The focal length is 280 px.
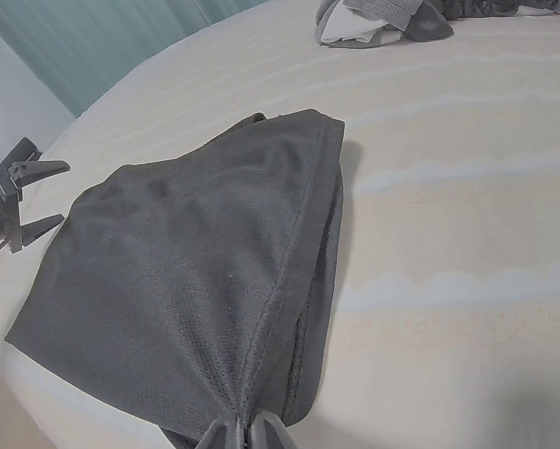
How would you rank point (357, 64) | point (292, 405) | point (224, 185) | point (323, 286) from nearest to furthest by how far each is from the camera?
point (292, 405) → point (323, 286) → point (224, 185) → point (357, 64)

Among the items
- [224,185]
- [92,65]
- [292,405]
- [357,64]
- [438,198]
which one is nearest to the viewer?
[292,405]

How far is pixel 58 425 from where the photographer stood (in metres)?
0.131

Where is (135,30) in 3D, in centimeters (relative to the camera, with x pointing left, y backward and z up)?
(86.2, -149.1, 127.4)

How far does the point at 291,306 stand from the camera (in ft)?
0.362

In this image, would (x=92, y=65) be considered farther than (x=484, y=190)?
Yes

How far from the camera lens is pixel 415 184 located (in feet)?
0.520

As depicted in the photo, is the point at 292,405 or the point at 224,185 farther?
the point at 224,185

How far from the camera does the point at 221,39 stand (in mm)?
745

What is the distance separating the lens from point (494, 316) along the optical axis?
3.90 inches

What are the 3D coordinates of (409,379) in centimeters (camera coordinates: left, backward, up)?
(-5.3, -9.6, -5.8)

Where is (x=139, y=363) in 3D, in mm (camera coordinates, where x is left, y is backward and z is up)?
(71, -121, -70)

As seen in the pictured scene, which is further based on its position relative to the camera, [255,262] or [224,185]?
[224,185]

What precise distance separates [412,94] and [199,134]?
0.731ft

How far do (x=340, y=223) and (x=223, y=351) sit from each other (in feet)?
0.282

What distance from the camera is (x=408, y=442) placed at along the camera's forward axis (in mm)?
81

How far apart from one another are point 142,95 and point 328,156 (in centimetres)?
67.5

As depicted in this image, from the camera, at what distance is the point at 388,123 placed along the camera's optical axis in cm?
20.4

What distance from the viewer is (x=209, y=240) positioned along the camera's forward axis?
146 millimetres

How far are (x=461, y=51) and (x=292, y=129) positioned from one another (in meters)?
0.225

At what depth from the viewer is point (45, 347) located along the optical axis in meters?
0.156

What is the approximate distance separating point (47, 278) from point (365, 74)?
365mm

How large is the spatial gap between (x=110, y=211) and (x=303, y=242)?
7.08 inches
